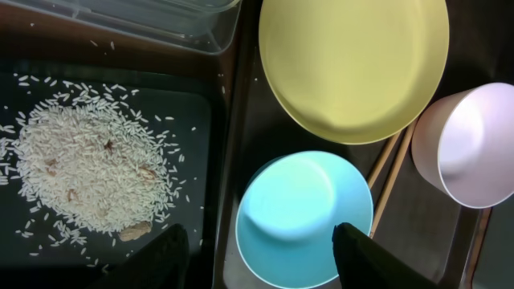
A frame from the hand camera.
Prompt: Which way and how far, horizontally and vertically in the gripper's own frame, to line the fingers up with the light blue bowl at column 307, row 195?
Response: Right: 4.9 centimetres, then down: 8.7 centimetres.

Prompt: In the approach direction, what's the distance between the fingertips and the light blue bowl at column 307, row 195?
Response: 14.0 centimetres.

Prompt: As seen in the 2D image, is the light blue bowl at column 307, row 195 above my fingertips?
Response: Yes.

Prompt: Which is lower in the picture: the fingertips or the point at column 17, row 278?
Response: The point at column 17, row 278.

